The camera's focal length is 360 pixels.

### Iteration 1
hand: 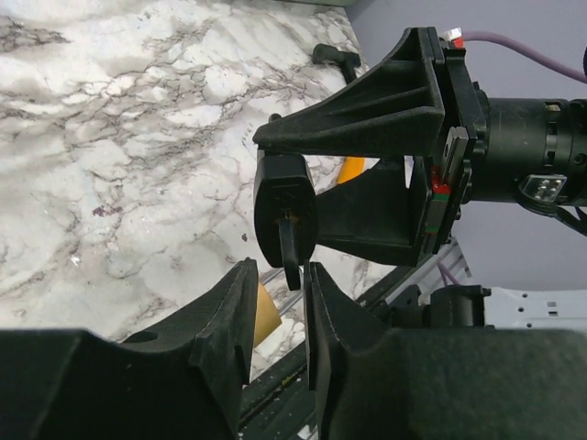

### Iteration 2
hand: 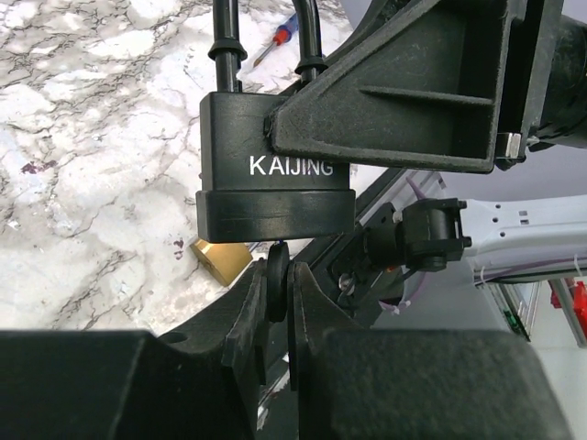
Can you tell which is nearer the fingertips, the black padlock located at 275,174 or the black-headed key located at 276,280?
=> The black-headed key.
